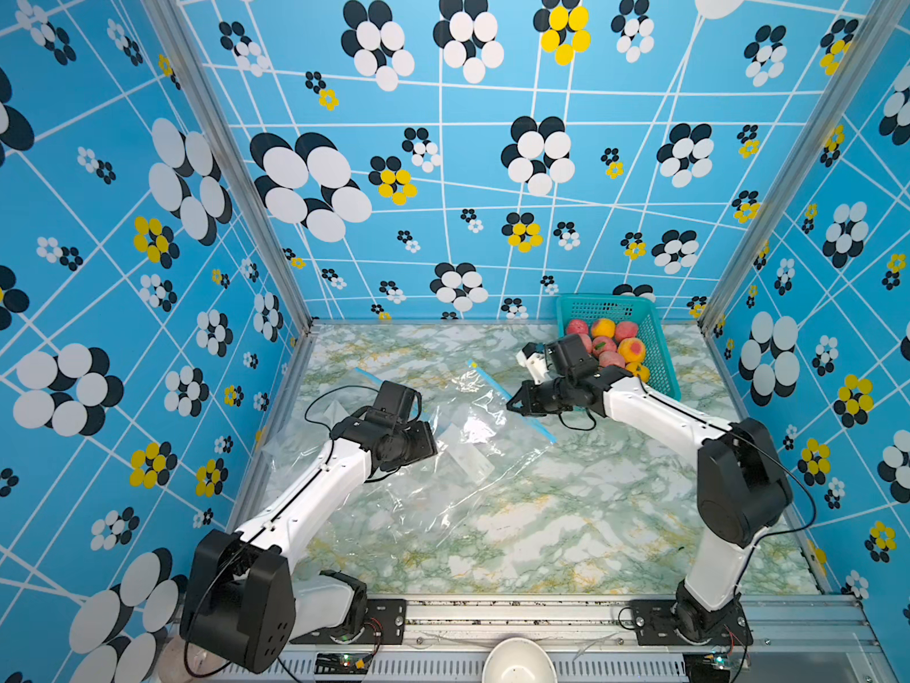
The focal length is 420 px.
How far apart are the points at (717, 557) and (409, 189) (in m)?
0.914
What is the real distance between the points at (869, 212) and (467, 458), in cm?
88.0
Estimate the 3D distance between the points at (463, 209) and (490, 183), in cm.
9.2
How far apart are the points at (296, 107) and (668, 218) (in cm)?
85.3
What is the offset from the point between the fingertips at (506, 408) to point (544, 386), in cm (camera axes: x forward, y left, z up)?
-9.6, -6.6, 5.1
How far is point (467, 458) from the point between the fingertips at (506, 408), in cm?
13.8
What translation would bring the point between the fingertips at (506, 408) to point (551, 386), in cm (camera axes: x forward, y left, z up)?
-10.7, -7.7, 5.3
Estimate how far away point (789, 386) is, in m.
0.944
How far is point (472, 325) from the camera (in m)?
1.223
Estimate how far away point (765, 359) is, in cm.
102.3
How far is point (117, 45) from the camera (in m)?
0.629
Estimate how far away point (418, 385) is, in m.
1.094
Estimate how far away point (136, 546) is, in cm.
67.4
